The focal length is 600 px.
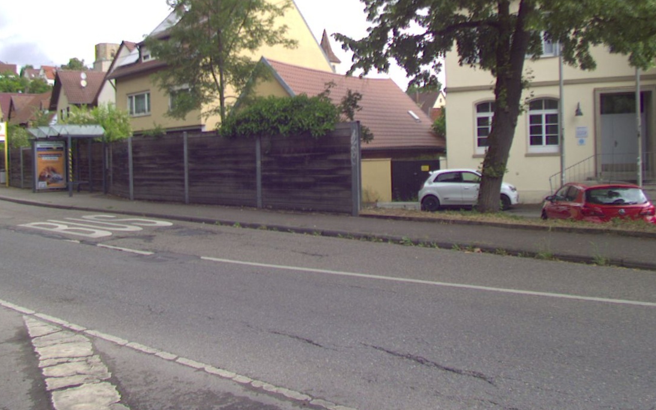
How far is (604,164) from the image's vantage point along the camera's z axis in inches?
983

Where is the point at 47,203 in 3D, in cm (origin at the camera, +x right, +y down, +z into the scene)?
(-947, -1, 1927)

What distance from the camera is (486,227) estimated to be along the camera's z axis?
37.4ft

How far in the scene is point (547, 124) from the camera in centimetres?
2480

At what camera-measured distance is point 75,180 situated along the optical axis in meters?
25.5

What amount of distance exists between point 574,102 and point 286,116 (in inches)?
572

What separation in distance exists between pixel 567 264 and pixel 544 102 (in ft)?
70.2

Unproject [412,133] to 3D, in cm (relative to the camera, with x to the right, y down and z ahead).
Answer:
(473, -403, 3473)

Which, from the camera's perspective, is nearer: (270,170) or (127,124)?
(270,170)

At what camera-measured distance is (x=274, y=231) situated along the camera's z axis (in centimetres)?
1219

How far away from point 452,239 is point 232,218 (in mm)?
5542

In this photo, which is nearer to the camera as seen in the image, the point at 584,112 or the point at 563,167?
the point at 563,167

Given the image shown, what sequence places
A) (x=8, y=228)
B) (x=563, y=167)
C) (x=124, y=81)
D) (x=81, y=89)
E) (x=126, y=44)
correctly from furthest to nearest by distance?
(x=81, y=89), (x=126, y=44), (x=124, y=81), (x=563, y=167), (x=8, y=228)

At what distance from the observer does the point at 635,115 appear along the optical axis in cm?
2456

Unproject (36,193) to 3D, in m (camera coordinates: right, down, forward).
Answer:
(-13.31, -0.49, 25.91)

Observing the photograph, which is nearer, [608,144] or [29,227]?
[29,227]

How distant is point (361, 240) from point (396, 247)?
93cm

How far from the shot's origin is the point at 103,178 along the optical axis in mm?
22298

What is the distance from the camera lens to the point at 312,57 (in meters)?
39.6

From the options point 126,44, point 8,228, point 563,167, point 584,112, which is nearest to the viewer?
point 8,228

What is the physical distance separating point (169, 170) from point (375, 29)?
7.34 m

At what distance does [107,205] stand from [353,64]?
8.94m

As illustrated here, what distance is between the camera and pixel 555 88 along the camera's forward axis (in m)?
24.4
